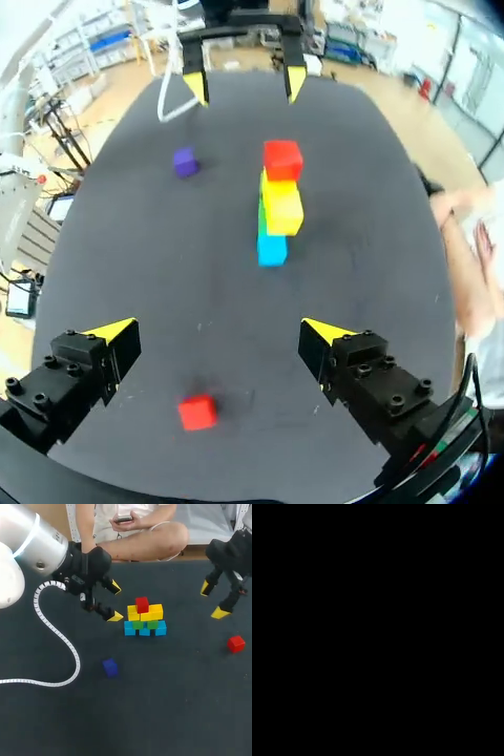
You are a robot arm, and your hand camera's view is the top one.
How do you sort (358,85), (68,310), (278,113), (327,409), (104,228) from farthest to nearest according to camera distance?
(358,85) > (278,113) > (104,228) > (68,310) > (327,409)

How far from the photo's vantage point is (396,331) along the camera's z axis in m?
0.238

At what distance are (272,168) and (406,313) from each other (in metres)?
0.261

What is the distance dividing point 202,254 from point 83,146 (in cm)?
211.8

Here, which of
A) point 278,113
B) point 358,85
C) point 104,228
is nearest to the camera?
point 104,228

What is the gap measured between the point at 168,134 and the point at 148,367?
1.299 feet

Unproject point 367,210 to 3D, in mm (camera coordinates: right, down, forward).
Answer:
(182, -62, 309)

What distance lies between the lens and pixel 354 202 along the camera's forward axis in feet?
1.030

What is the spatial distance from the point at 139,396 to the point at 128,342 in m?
0.188

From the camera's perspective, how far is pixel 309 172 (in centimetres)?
33.2

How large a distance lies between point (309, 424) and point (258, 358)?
109mm

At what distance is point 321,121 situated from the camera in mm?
397

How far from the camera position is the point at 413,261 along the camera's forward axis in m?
0.278

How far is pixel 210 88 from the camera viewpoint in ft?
1.457

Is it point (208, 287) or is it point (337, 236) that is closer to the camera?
point (208, 287)

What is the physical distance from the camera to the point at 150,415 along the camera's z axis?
0.617ft

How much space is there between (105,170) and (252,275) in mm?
330

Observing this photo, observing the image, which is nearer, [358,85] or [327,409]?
[327,409]

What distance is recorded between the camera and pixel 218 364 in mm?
221

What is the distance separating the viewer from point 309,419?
197mm

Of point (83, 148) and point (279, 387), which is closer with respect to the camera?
point (279, 387)

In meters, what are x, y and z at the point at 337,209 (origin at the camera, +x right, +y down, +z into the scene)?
(0.127, -0.061, 0.306)

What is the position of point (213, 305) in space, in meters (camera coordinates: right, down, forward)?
(-0.043, 0.062, 0.246)
